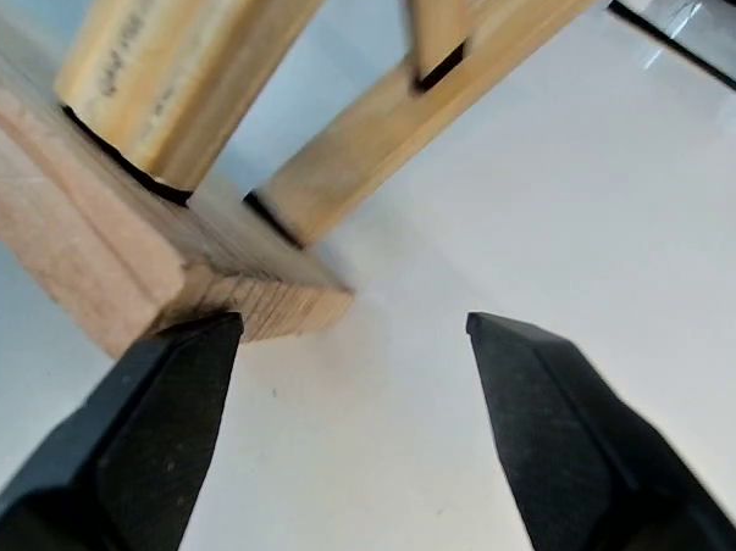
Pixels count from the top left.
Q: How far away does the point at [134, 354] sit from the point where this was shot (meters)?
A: 0.067
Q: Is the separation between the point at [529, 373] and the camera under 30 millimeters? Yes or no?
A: No.
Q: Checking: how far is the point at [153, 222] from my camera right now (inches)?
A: 3.2
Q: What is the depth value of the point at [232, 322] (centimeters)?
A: 9.3
